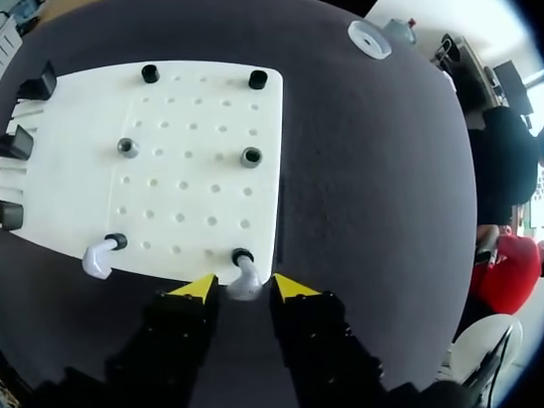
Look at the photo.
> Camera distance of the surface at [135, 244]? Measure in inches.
4.4 in.
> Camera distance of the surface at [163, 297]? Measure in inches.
2.8 in.
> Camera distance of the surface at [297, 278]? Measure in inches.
5.6 in.
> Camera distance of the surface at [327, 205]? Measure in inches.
5.9 in.
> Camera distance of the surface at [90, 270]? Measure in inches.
2.9 in.
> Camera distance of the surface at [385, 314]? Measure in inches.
6.4 in.
